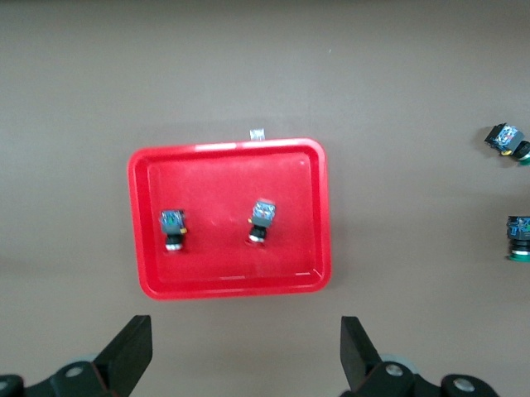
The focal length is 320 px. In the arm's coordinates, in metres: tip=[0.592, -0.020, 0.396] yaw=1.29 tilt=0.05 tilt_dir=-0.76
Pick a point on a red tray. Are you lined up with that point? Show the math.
Red tray: at (216, 181)
Spot straight below the gripper: (266, 209)
Offset right in the image ~ -0.087 m
Offset up in the image ~ 0.047 m
Image right, in the arm's axes = (cos(yaw), sin(yaw)) = (cos(1.29), sin(1.29)) = (0.277, 0.961)
Image up, in the arm's axes = (-sin(yaw), cos(yaw)) = (-0.961, 0.277)
Move = offset right * image right + offset up * image up = -0.087 * (0.277, 0.961) + 0.047 * (-0.961, 0.277) = (-0.069, -0.071) m
New position = tip + move = (0.592, -0.020) + (-0.069, -0.071) = (0.523, -0.091) m
Length of the move = sqrt((-0.069)**2 + (-0.071)**2) = 0.099 m
Lined up (within 0.02 m)? 0.099 >= 0.02, so no
